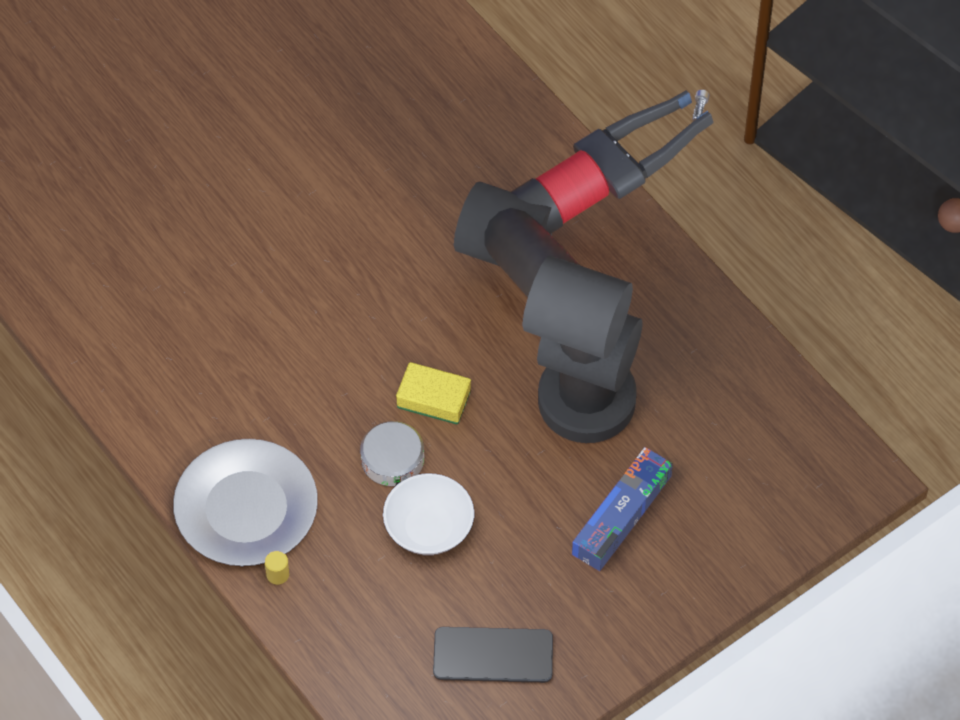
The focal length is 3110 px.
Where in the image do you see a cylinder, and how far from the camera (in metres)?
[277, 567], 4.051 metres

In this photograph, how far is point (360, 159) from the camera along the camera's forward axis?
4435mm

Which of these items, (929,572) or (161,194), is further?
(161,194)

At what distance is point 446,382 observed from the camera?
4.20 metres

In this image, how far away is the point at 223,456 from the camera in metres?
4.17

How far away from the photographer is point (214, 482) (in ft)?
13.64

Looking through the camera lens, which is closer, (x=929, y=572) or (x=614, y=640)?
(x=929, y=572)

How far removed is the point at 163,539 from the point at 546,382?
0.94 meters

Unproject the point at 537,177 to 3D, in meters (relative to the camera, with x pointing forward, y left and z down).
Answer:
(4.250, -0.079, -0.250)

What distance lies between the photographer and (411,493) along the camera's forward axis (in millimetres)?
4133

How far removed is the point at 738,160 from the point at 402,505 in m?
1.37

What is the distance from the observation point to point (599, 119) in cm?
531.2

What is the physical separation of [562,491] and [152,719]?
91.9 centimetres

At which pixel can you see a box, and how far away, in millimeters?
(622, 509), 4098 millimeters

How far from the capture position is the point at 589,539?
13.369 ft

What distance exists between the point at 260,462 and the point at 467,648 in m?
0.39

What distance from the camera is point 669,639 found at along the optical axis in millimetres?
4040

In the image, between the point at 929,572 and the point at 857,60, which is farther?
the point at 857,60

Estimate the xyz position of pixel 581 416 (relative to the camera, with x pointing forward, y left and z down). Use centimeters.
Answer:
(417.4, -13.6, 7.6)
